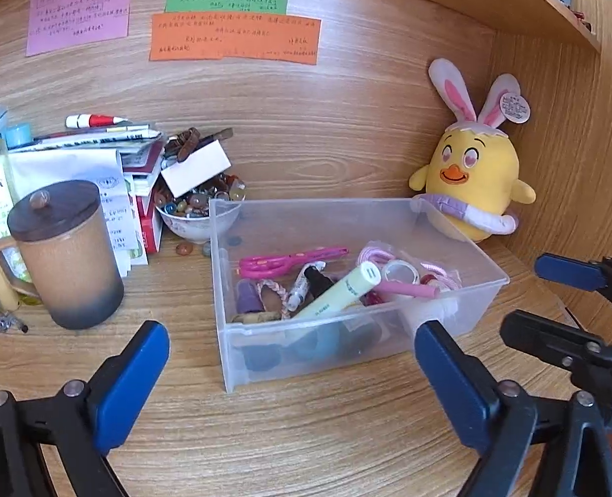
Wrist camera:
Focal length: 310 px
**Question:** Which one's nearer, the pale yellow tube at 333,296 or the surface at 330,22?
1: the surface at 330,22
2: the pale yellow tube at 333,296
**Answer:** 2

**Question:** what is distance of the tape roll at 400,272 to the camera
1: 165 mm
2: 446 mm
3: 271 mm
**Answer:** 3

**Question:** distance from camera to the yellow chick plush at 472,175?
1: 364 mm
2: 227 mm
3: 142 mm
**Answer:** 1

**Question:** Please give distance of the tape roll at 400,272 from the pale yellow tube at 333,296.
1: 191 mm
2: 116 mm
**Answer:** 2

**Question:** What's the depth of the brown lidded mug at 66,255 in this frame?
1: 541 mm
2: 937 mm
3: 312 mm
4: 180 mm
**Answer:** 4

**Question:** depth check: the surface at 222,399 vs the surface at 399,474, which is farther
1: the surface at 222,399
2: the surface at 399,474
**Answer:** 1

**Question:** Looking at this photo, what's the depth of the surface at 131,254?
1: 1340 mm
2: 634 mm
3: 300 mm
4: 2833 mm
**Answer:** 3

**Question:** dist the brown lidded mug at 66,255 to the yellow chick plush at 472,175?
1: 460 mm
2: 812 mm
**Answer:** 1

